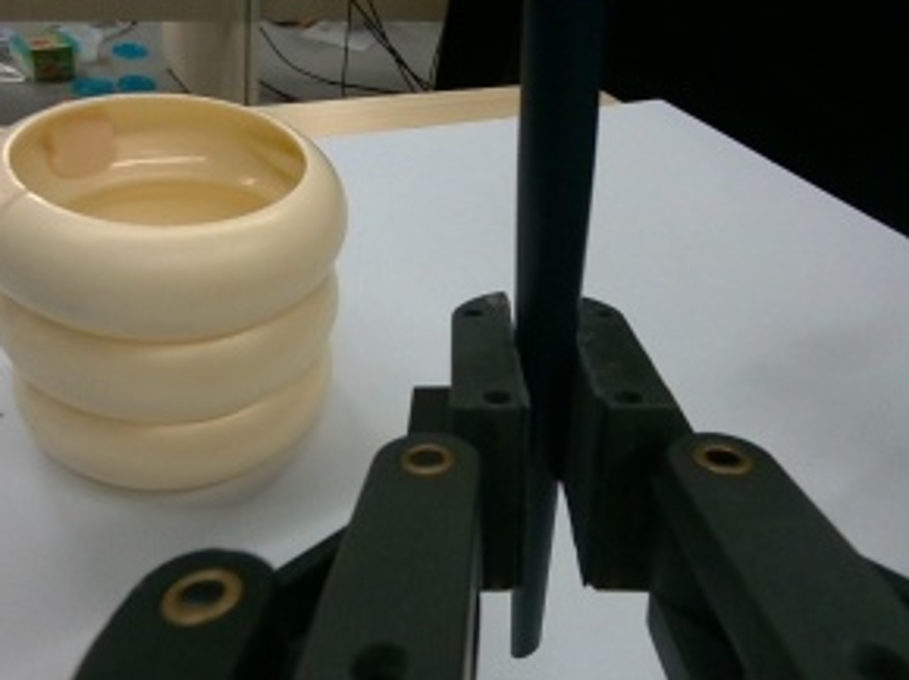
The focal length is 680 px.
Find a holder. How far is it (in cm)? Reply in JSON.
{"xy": [155, 289], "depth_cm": 16.5}
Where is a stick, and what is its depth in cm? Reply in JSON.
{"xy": [559, 161], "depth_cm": 7.8}
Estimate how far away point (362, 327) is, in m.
0.303
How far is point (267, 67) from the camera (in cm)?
209.4
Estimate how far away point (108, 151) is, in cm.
22.7
